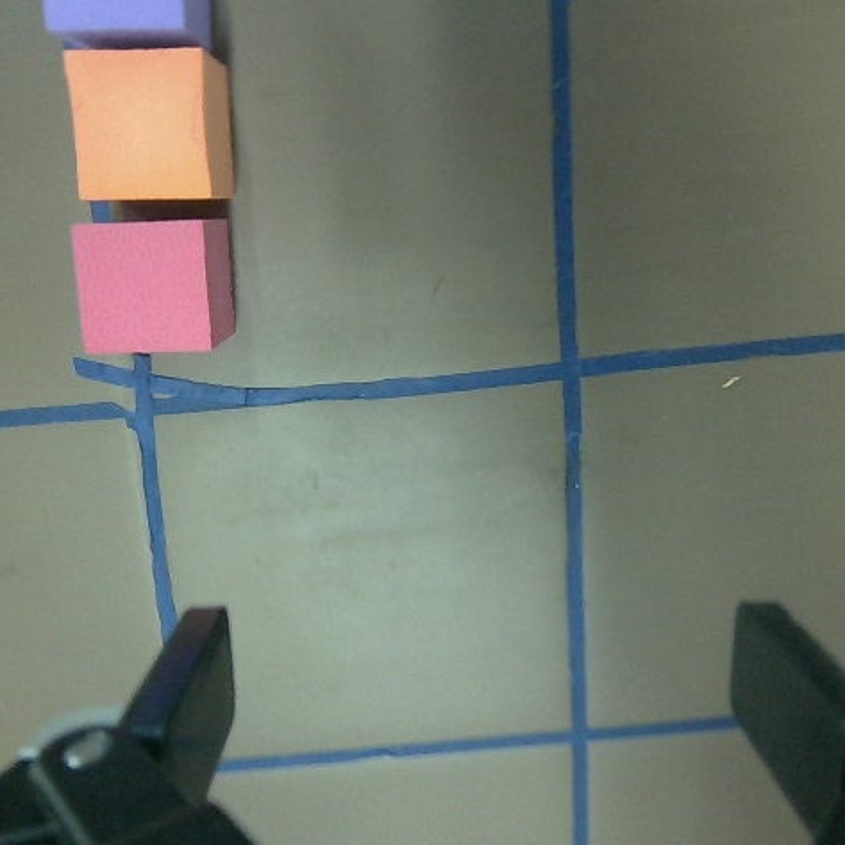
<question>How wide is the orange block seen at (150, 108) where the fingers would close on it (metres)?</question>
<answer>Approx. 0.070 m</answer>
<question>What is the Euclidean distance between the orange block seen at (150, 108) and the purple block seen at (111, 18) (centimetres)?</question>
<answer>Approx. 3.7 cm</answer>
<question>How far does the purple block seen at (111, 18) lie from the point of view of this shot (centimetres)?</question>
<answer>Approx. 34.2 cm</answer>
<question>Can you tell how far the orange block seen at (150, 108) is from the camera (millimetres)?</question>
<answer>Approx. 362 mm</answer>
